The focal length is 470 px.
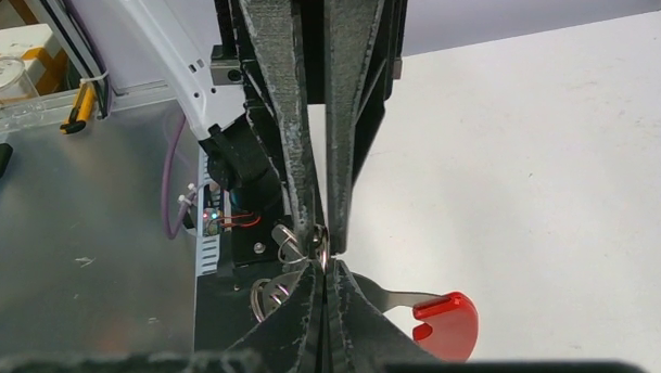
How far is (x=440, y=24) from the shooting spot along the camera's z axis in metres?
0.81

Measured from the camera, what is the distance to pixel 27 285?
582 millimetres

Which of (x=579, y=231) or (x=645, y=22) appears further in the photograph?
(x=645, y=22)

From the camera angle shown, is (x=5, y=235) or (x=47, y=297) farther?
(x=5, y=235)

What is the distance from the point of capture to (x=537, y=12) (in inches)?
32.45

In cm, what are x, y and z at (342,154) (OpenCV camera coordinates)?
(0.4, -1.0, 14.4)

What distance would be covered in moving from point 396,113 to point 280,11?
57.5cm

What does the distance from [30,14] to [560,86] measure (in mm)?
2559

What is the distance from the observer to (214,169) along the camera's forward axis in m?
0.55

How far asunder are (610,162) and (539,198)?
11.4cm

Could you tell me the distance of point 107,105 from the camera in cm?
78.6

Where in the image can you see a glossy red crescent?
[444, 322]

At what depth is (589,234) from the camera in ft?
1.76

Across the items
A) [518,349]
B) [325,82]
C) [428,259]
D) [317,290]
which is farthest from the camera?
[428,259]

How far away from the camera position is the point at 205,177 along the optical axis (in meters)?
0.66

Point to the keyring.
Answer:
(316,242)

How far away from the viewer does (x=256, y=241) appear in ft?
1.89

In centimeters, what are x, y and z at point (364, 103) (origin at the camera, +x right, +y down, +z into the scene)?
(1.3, -3.1, 18.0)

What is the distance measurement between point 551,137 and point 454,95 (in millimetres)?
154
